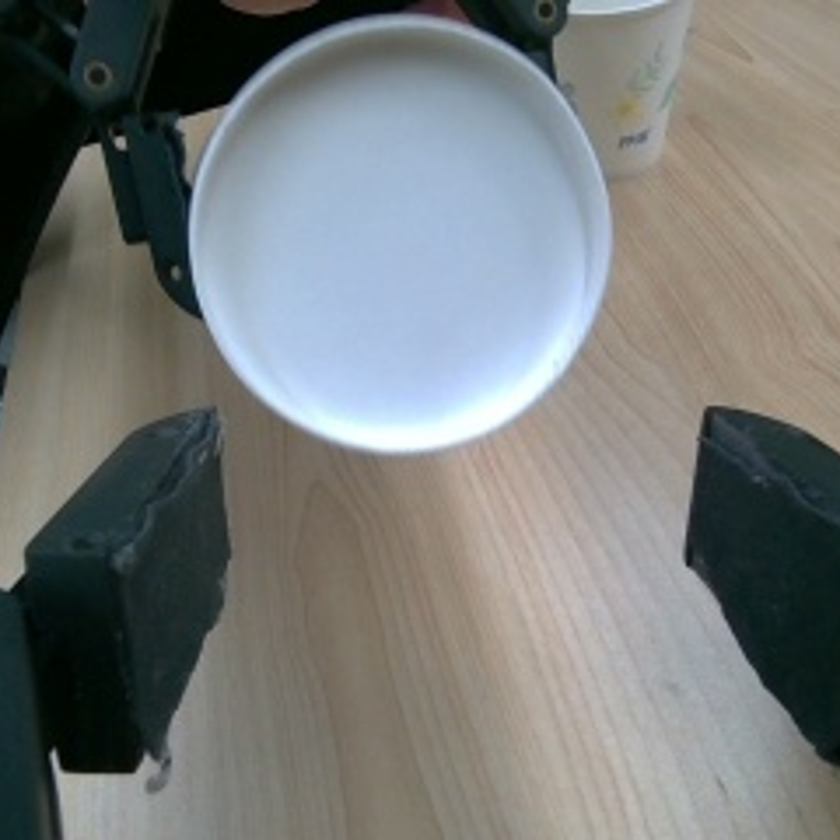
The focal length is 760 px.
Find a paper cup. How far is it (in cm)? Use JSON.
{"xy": [400, 218], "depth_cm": 10.5}
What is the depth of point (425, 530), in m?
0.247
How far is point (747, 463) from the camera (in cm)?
8.7
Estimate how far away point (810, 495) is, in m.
0.077
